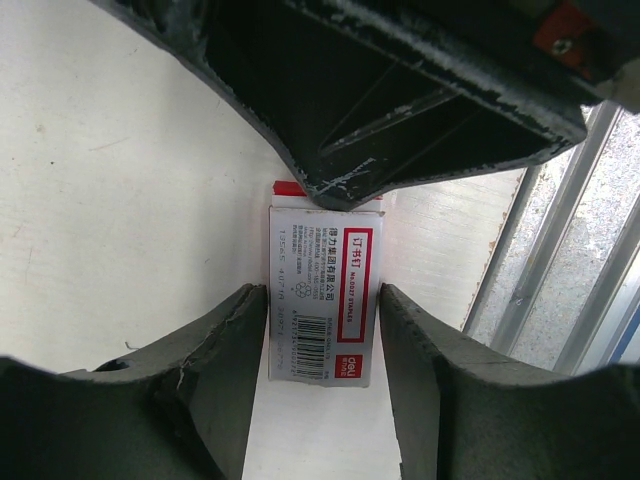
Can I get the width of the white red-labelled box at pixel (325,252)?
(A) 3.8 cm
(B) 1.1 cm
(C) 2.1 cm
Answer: A
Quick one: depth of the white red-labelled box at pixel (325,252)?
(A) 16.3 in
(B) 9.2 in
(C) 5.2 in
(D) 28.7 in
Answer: C
